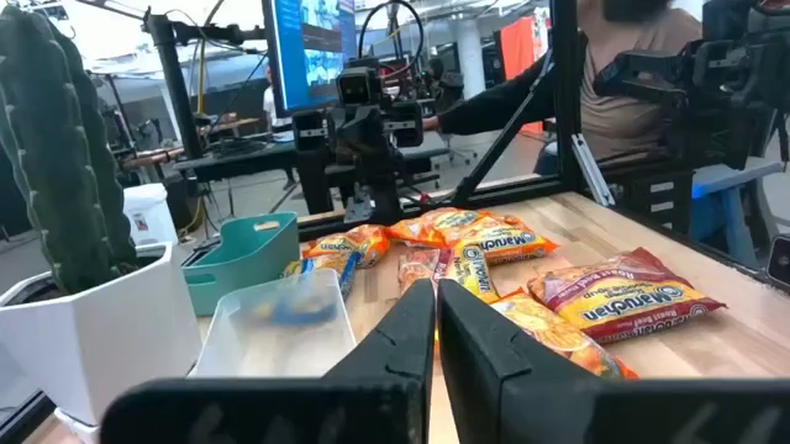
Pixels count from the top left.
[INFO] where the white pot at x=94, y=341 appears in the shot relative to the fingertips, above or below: below
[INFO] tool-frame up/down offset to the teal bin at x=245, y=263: 16 cm down
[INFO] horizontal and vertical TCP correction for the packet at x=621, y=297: 20 cm right; 13 cm down
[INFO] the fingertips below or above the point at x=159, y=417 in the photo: above
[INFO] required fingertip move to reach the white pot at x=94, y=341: 25 cm left; 13 cm down; 16 cm forward
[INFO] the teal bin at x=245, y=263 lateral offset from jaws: 20 cm left
